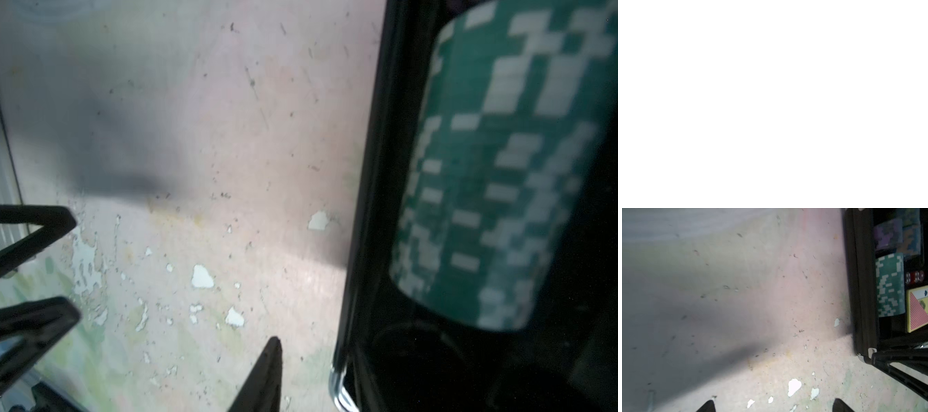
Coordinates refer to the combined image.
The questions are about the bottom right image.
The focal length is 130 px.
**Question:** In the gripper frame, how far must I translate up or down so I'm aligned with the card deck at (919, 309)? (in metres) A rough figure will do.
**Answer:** Up 0.01 metres

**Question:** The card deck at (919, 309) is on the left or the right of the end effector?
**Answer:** Right

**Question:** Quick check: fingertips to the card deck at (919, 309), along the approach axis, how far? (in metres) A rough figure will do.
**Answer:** 0.13 metres

